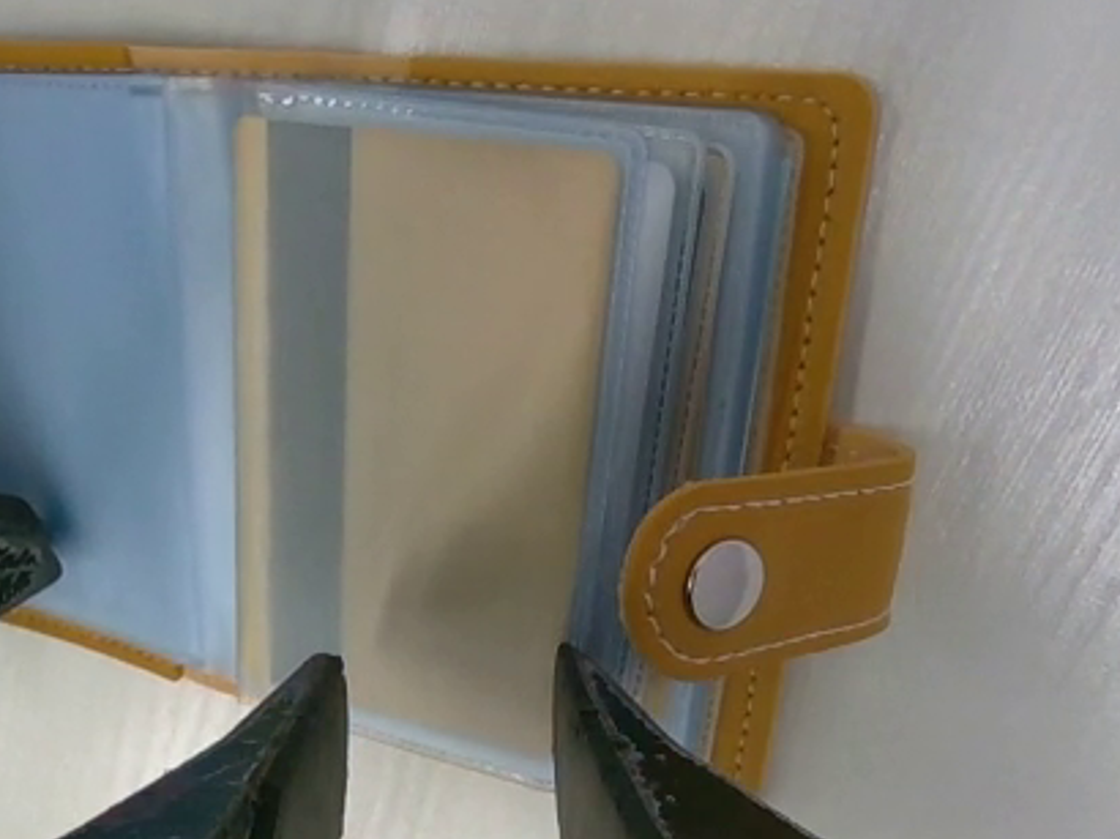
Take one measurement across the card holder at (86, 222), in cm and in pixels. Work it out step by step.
Real span ≈ 9.7 cm
Opposite edges: (357, 724), (385, 57)
Span in the image = √((385 − 357)² + (724 − 57)²) = 668 px
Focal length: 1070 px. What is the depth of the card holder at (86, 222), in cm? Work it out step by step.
Depth = focal length × real span ÷ span in the image = 1070 × 9.7 ÷ 668 = 15.5 cm
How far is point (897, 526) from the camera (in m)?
0.124
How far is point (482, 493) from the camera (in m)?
0.145
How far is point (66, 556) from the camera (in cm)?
18.8
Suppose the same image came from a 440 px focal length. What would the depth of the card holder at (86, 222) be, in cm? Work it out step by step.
Depth = focal length × real span ÷ span in the image = 440 × 9.7 ÷ 668 = 6.4 cm
